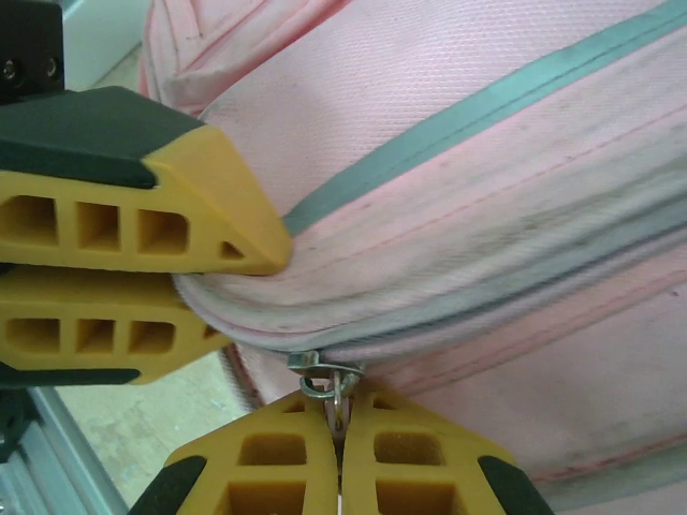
For this photo, is the spot at pixel (448, 461) or the spot at pixel (120, 374) closer to the camera?
(a) the spot at pixel (120, 374) (b) the spot at pixel (448, 461)
b
Give me the depth of the spot at pixel (524, 363).
(a) 0.22 m (b) 0.10 m
b
Tell me the distance from the viewpoint to the spot at pixel (100, 472).
(a) 0.15 m (b) 0.31 m (c) 0.62 m
b
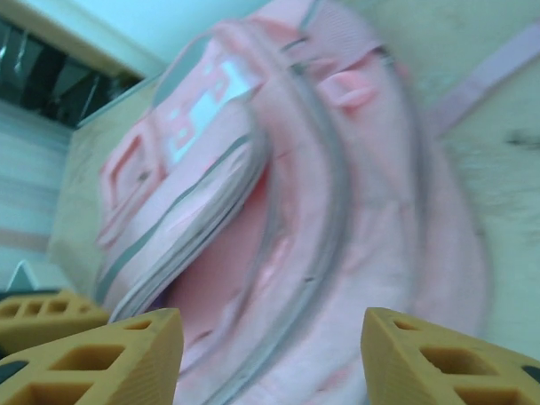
For this photo, is the spot at pixel (179, 67) or the spot at pixel (317, 171) closer to the camera?
(a) the spot at pixel (317, 171) (b) the spot at pixel (179, 67)
a
Give me the depth of the spot at pixel (504, 320).
(a) 0.23 m (b) 0.10 m (c) 0.49 m (d) 1.07 m
a
Tell me the distance from the viewpoint to the spot at pixel (536, 226).
(a) 0.14 m (b) 0.60 m (c) 0.37 m (d) 0.23 m
d
